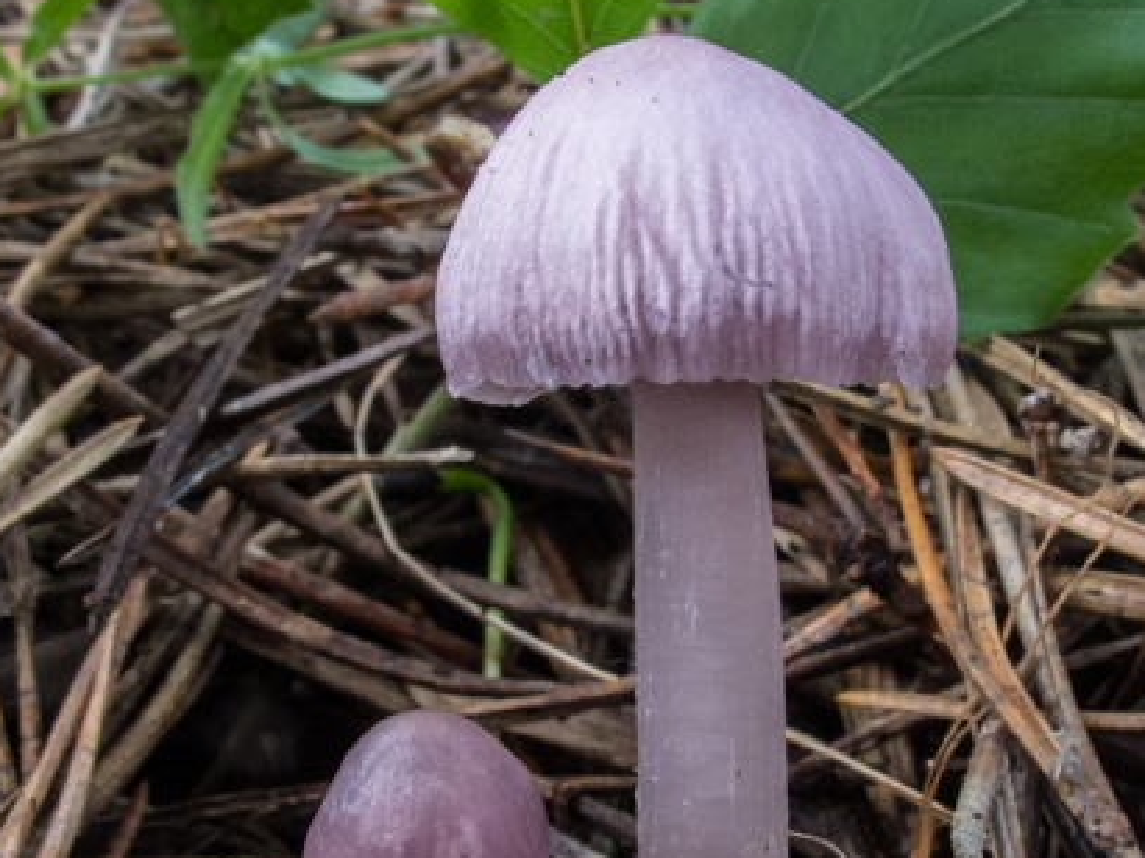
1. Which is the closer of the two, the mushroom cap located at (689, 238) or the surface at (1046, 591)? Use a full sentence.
Weighing the mushroom cap located at (689, 238) against the surface at (1046, 591) for camera distance, the nearer is the mushroom cap located at (689, 238).
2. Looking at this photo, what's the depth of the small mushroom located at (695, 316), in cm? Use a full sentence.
The range from the camera to the small mushroom located at (695, 316) is 9.7 cm.
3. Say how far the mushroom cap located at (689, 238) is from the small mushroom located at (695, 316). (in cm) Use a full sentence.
The small mushroom located at (695, 316) lies at a distance from the mushroom cap located at (689, 238) of about 0.4 cm.
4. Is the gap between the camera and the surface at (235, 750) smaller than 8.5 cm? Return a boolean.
False
